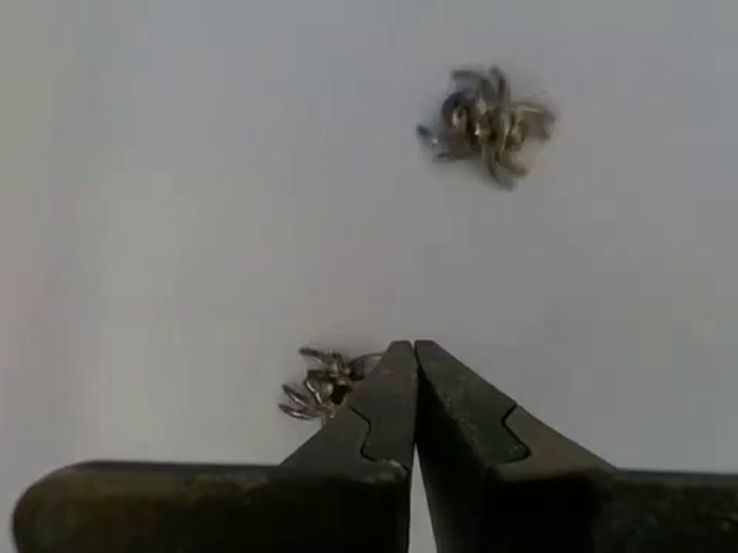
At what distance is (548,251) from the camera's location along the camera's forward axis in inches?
5.06

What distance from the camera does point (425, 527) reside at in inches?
4.99

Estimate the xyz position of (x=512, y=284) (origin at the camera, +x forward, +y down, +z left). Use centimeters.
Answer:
(12.9, 0.2, -3.7)

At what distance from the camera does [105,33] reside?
14.8 centimetres

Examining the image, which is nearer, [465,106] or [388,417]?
[388,417]

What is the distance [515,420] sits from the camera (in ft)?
0.227

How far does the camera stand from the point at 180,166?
0.467ft

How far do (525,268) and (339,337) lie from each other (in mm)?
52

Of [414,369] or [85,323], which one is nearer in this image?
[414,369]

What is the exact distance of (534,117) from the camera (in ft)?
0.429

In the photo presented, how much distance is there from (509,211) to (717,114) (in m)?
0.055

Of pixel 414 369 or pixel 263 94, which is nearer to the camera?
pixel 414 369

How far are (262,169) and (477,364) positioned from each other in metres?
0.079

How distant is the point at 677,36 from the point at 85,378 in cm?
18.5

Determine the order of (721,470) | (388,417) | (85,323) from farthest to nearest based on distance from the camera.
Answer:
(85,323) → (721,470) → (388,417)

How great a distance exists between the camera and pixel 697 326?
12.3 centimetres

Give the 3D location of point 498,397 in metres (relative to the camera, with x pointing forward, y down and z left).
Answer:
(0.077, 0.019, -0.020)

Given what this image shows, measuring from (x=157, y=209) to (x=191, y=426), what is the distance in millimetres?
63

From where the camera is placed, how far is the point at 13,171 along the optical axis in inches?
5.85

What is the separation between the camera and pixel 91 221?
0.144 m

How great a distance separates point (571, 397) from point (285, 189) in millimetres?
92

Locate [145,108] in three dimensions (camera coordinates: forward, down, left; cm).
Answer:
(14.5, -5.0, 6.6)

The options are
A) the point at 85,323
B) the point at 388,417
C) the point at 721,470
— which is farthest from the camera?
the point at 85,323
